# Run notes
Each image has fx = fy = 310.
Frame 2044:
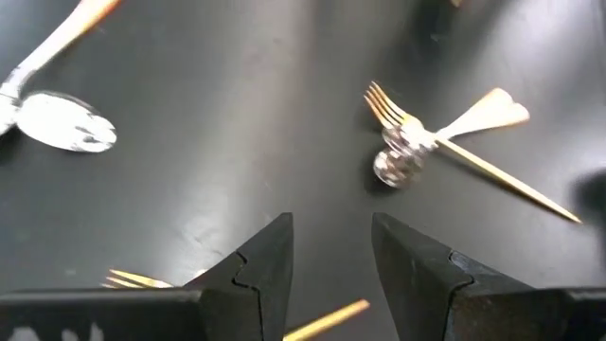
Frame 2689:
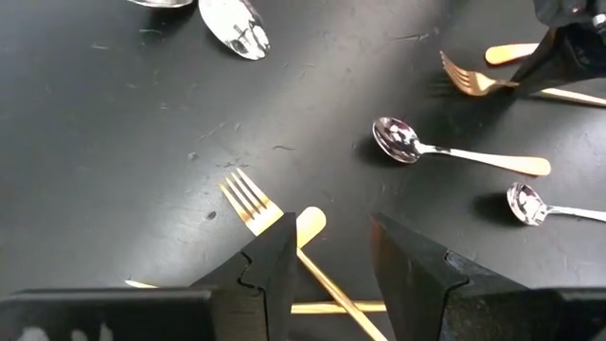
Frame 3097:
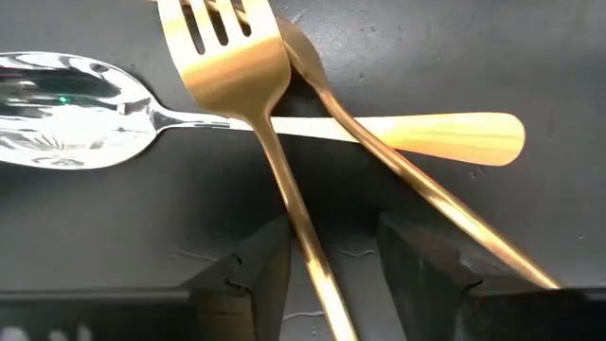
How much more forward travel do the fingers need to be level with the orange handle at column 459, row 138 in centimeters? 0.8 cm
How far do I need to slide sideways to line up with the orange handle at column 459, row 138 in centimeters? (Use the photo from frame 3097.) right 4.3 cm
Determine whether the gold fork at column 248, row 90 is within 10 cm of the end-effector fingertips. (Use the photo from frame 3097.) yes
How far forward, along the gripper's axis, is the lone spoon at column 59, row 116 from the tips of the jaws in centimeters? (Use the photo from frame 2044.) 14.2 cm
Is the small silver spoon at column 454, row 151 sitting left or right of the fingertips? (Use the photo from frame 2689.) right
